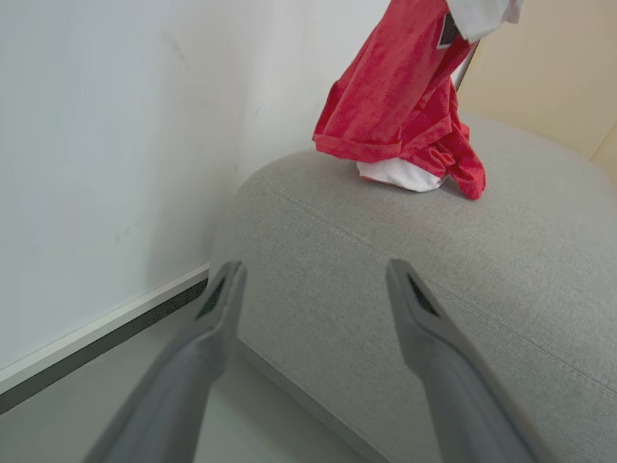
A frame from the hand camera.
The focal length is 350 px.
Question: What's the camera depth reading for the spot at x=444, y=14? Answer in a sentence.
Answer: I'd estimate 333 millimeters.

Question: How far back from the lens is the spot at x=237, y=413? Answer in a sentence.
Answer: It's roughly 511 millimeters from the lens.

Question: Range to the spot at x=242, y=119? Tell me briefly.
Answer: About 553 millimeters from the camera.

